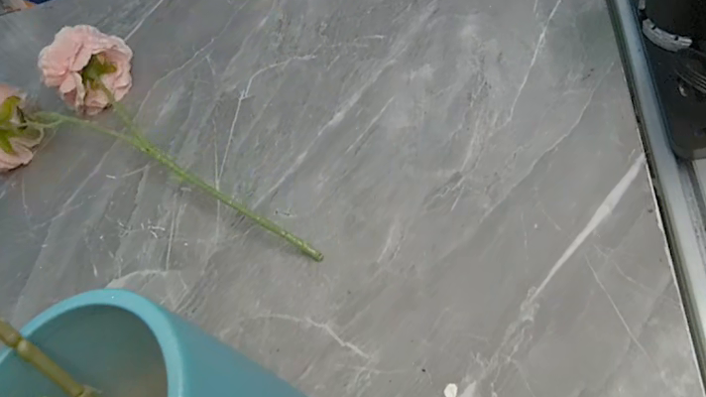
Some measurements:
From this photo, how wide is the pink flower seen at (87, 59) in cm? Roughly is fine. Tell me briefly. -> Looks like 8 centimeters.
